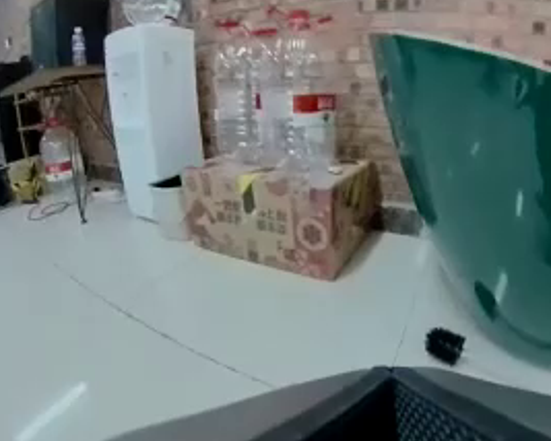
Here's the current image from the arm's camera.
The nearer to the camera, of the surface at (x=389, y=180) and the surface at (x=368, y=306), is the surface at (x=368, y=306).
The camera depth at the surface at (x=399, y=205) is 119.0 cm.
From the viewpoint of this photo, the surface at (x=455, y=312) is 74.3 cm away.
Depth comparison of the surface at (x=479, y=219) and the surface at (x=349, y=213): the farther is the surface at (x=349, y=213).
The camera's distance to the surface at (x=380, y=182) comes out to 121.7 cm.
